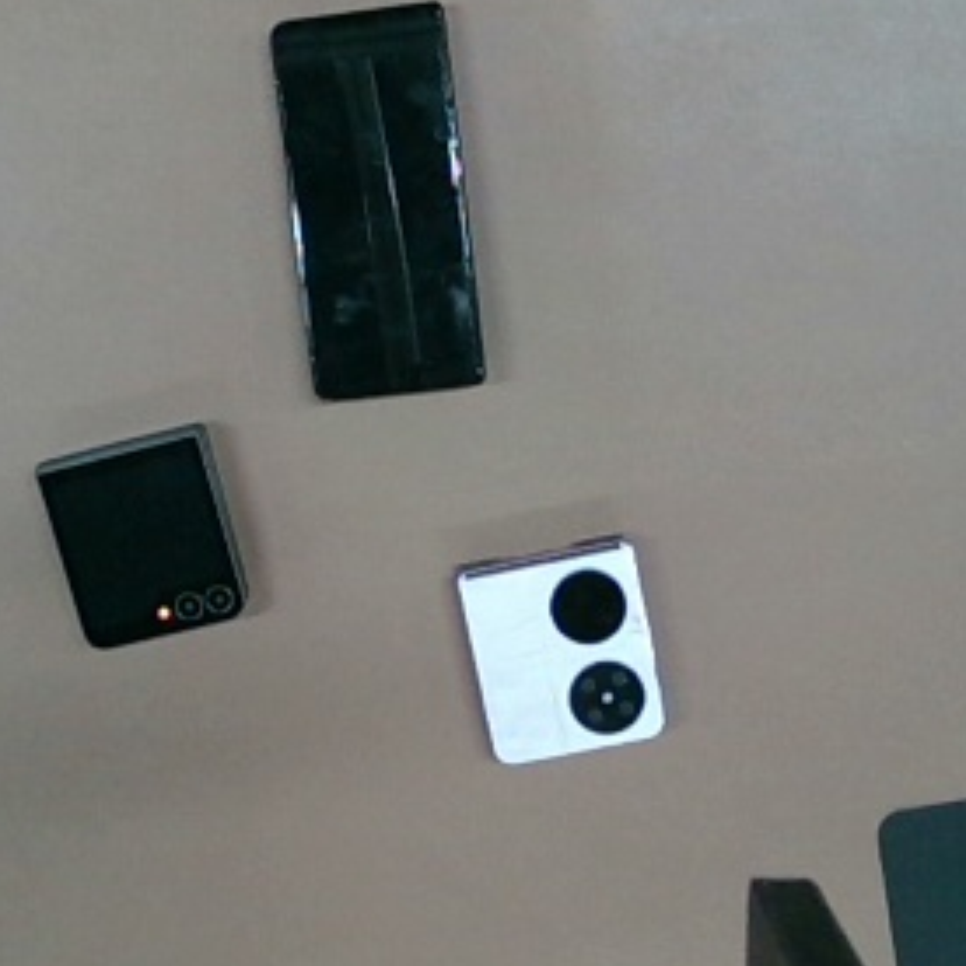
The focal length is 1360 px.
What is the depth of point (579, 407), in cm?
57.3
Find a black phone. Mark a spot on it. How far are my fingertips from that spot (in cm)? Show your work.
Where the fingertips would meet: at (352, 909), depth ≈ 16.4 cm
Black phone: at (369, 99), depth ≈ 55.2 cm
Ahead = object depth − fingertip depth = 55.2 − 16.4 = 38.8 cm
Right of the fingertips ≈ -1.8 cm
Down from the fingertips ≈ -18.3 cm
Distance = √(ahead² + right² + down²) = √(38.8² + (-1.8)² + (-18.3)²) = 42.9 cm
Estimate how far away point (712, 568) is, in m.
0.579
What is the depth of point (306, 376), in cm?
57.4
